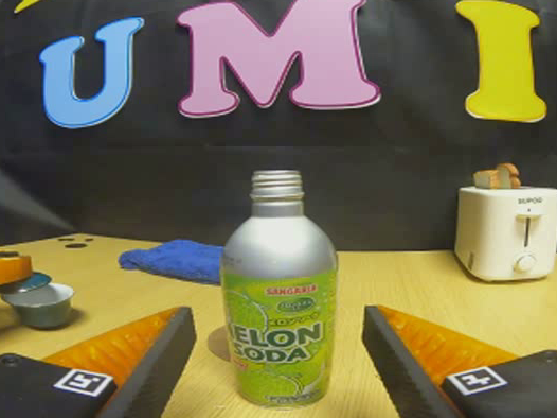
### If the only one of the bottle near (279,261) and the white toaster near (509,215) left unmoved is the one nearest the lens, is the white toaster near (509,215) left unmoved?
no

### If the picture were mirrored vertically, on which side of the bottle near (279,261) would the white toaster near (509,215) show up, right or left?
right

### Imagine looking back at the camera from the far side of the scene. Would the bottle near (279,261) be on your right or left compared to the white toaster near (509,215)?
right

### A puck slides from the towel near (184,261) horizontally toward the left border of the image. Will it go over the image's central vertical line?
no

